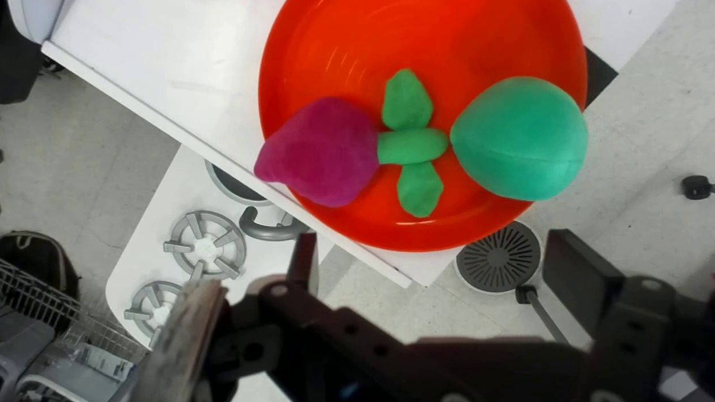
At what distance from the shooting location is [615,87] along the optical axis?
1000mm

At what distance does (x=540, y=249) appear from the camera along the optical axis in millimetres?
1143

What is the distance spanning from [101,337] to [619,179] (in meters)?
1.503

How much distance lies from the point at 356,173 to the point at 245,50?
0.106 meters

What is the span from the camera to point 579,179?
108.2 centimetres

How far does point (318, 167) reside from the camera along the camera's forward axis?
0.226m

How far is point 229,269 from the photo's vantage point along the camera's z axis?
0.721 metres

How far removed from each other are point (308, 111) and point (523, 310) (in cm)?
116.8

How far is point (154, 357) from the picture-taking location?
0.089 m

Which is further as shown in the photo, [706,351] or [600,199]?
[600,199]

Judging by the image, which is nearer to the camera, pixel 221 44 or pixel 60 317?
pixel 221 44

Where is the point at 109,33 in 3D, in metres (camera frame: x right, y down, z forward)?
(-0.154, -0.104, 0.260)

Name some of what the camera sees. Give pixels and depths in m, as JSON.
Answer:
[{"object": "round green plushie", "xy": [521, 138], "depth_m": 0.198}, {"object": "magenta toy", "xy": [330, 156], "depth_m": 0.224}, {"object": "orange plate", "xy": [415, 36], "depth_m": 0.241}]

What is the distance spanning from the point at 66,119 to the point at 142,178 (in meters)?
0.248

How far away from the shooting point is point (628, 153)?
1.049 metres

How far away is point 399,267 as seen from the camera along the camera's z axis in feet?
0.960

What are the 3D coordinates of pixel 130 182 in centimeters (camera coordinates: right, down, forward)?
(-63.9, -5.2, 117.9)

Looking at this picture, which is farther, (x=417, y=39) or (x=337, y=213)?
(x=337, y=213)
